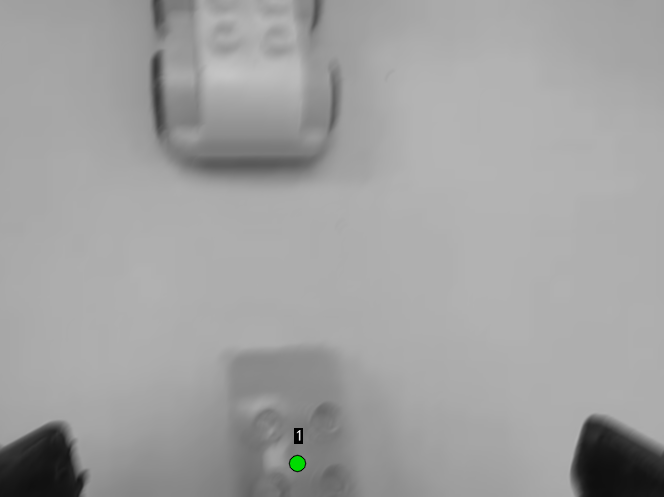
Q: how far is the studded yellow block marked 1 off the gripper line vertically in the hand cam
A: Should be 3.1 centimeters down.
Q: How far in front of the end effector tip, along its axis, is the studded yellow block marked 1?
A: About 2.7 centimeters.
